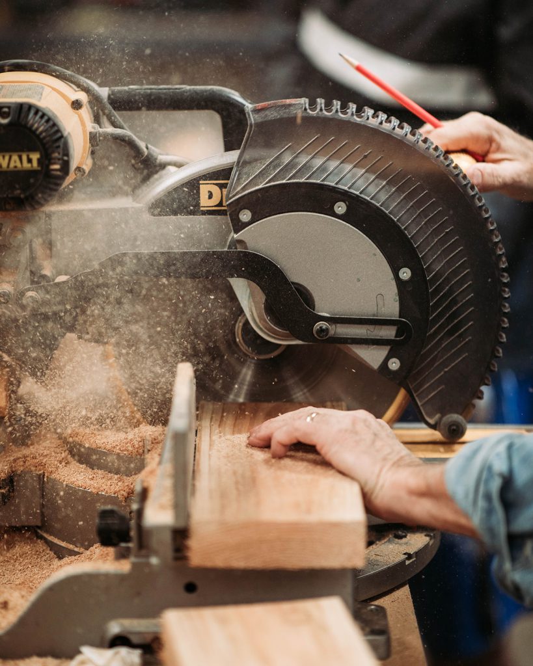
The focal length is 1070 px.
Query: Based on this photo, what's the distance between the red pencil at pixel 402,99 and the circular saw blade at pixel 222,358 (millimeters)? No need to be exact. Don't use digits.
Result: Three hundred forty-seven millimetres
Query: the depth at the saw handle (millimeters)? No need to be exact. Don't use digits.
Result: One thousand ninety-seven millimetres
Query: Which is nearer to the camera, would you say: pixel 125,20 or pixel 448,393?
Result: Pixel 448,393
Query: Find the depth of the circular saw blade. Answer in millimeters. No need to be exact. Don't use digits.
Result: One thousand sixty-seven millimetres
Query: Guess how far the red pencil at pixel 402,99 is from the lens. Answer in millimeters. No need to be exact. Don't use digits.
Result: One thousand one hundred fifty-one millimetres
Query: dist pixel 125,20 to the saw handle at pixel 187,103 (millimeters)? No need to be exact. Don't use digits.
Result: Two hundred thirty millimetres
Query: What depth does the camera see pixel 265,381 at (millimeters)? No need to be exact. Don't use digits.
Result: One thousand eighty-one millimetres
